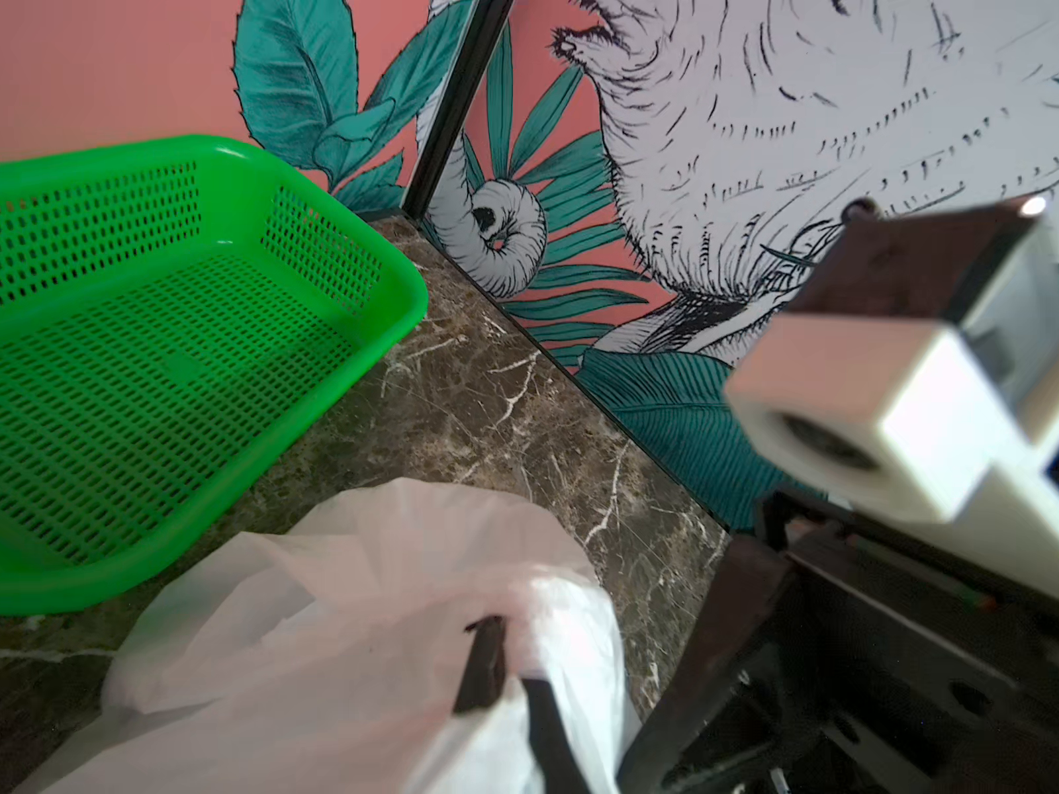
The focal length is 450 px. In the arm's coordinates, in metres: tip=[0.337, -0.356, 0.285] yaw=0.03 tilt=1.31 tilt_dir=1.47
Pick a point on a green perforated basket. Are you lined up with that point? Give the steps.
Green perforated basket: pixel (112, 345)
Spot straight below the gripper: (288, 793)
Error right in the image ≈ -0.221 m
Error up in the image ≈ 0.249 m
Image right, in the arm's axes = (cos(yaw), sin(yaw)) = (cos(0.03), sin(0.03)) = (1.000, 0.030)
Image up, in the arm's axes = (-sin(yaw), cos(yaw)) = (-0.030, 1.000)
Move = error right * image right + error up * image up = -0.221 * (1.000, 0.030) + 0.249 * (-0.030, 1.000) = (-0.228, 0.242) m
Target = tip + move = (0.337, -0.356) + (-0.228, 0.242) = (0.109, -0.114) m
Length of the move = sqrt((-0.228)^2 + 0.242^2) = 0.332 m
Lined up (within 0.02 m)? 0.332 >= 0.02, so no
